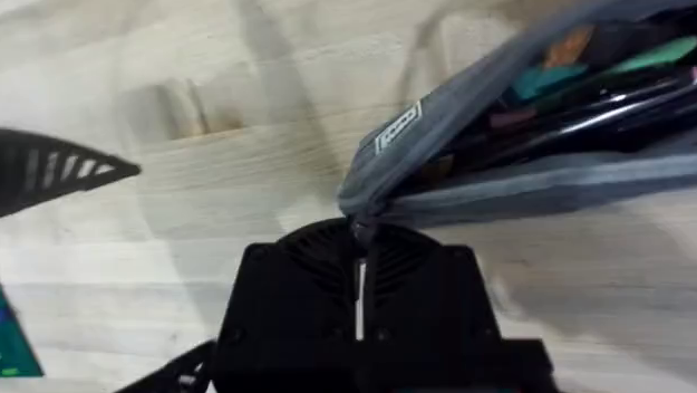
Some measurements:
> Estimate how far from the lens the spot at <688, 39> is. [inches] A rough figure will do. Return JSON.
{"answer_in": 7}
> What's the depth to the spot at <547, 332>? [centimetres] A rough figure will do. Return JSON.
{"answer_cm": 29}
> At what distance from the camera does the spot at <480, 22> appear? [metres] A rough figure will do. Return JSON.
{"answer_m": 0.25}
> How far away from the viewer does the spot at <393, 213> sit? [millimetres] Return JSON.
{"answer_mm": 209}
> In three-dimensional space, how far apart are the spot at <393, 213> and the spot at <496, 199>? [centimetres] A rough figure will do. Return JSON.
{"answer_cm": 5}
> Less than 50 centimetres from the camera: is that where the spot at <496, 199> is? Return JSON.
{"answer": true}
